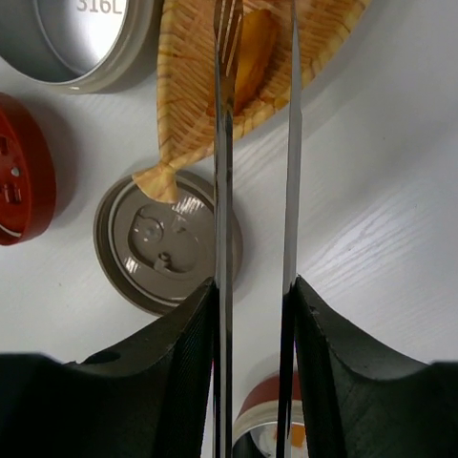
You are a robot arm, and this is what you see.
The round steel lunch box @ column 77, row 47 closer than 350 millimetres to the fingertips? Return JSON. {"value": true}
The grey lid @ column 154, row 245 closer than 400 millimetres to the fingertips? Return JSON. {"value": true}
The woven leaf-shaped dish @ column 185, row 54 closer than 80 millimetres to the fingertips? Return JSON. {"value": false}
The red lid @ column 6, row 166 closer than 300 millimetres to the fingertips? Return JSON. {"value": true}
